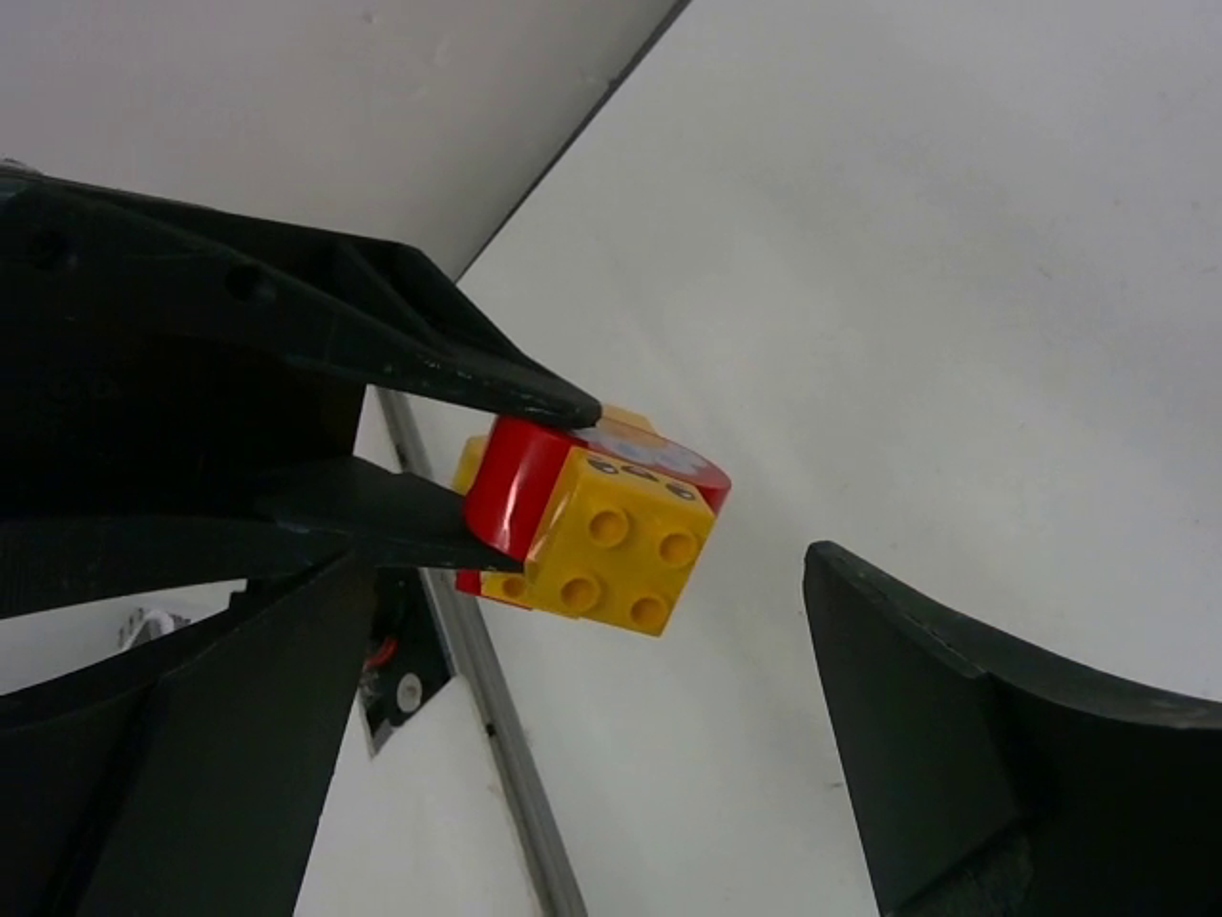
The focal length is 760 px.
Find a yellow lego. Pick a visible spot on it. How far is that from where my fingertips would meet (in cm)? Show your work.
Where the fingertips would meet: at (588, 561), depth ≈ 14.9 cm
Yellow lego: at (625, 530), depth ≈ 15.8 cm
Ahead = object depth - fingertip depth = 15.8 - 14.9 = 0.9 cm
Right of the fingertips ≈ 0.7 cm
Down from the fingertips ≈ -0.5 cm
Total distance = √(ahead² + right² + down²) = √(0.9² + 0.7² + (-0.5)²) = 1.2 cm
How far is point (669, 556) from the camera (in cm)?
16.4
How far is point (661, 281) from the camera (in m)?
0.55
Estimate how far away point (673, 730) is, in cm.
44.6
